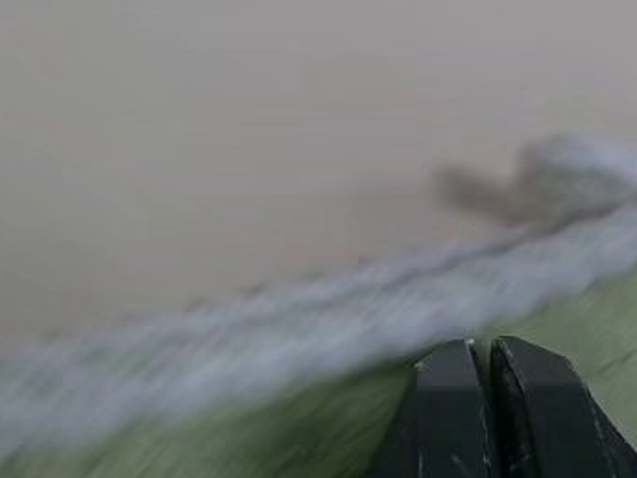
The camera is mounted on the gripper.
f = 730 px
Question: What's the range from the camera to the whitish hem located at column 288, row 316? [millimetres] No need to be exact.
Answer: 94 millimetres

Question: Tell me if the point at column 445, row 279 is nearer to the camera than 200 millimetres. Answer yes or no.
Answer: Yes

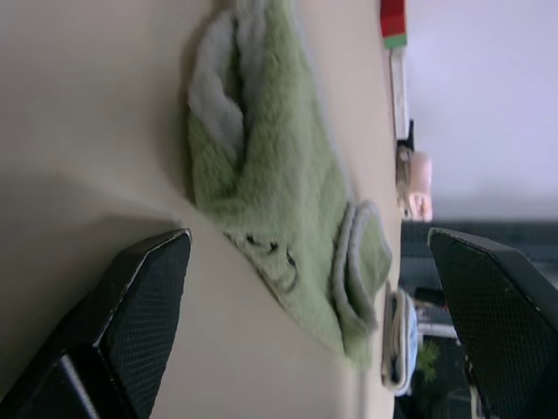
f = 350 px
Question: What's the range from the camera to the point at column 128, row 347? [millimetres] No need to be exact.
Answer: 63 millimetres

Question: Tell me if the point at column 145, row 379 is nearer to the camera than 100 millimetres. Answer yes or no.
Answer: Yes

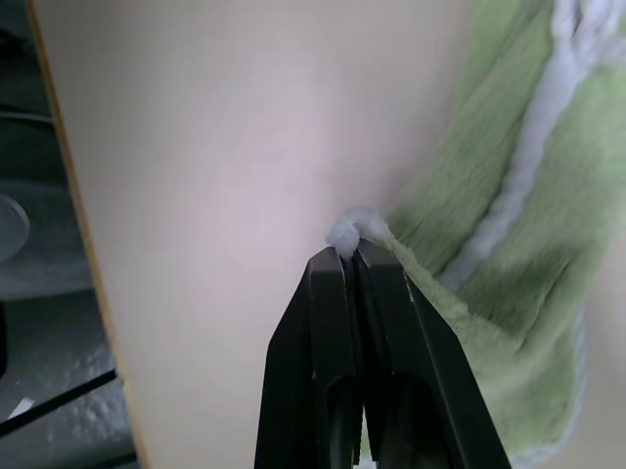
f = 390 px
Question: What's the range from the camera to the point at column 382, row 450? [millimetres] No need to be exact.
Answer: 67 millimetres

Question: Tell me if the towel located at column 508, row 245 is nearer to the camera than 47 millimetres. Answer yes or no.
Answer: No

